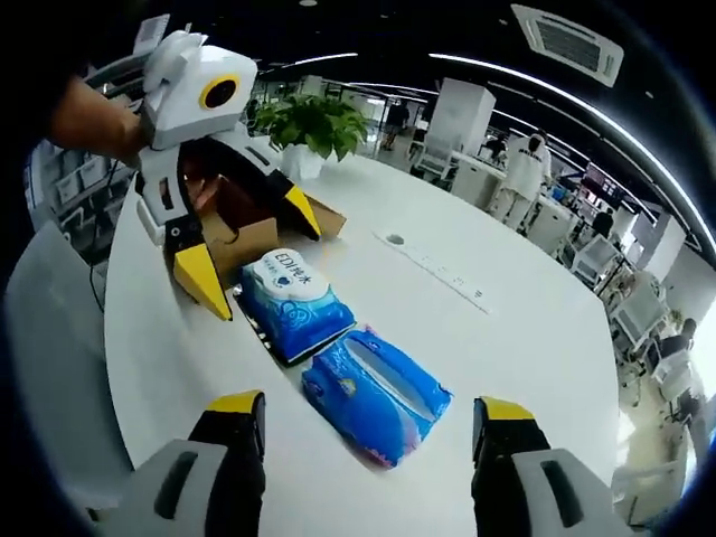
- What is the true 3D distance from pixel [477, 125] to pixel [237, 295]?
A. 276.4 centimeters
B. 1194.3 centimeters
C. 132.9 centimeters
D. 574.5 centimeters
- D.
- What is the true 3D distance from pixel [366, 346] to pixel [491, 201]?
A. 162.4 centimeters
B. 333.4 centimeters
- B.
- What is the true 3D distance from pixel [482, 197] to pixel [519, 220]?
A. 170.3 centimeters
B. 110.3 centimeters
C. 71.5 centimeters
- C.
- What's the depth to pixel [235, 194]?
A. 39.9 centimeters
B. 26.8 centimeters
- A.
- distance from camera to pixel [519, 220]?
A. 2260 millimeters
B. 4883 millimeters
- A.
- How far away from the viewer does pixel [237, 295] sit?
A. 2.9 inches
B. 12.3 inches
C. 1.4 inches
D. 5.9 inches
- B.
